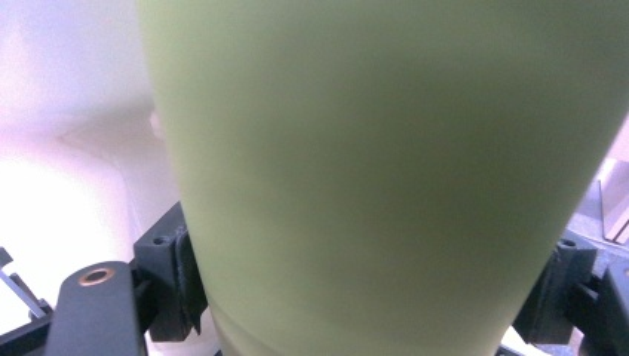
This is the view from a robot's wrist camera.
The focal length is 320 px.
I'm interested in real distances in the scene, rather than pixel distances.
Point 189,269 to point 577,267, how far? No need to be exact. Tell me briefly.
Answer: I'd say 0.08 meters.
Work out how far point 608,313 is from the camera's viewpoint. No need to be exact. Tell me briefly.
Answer: Estimated at 0.06 meters.
distance from camera to point 591,220? No need to be exact. Tell me briefly.
Answer: Around 1.36 meters.
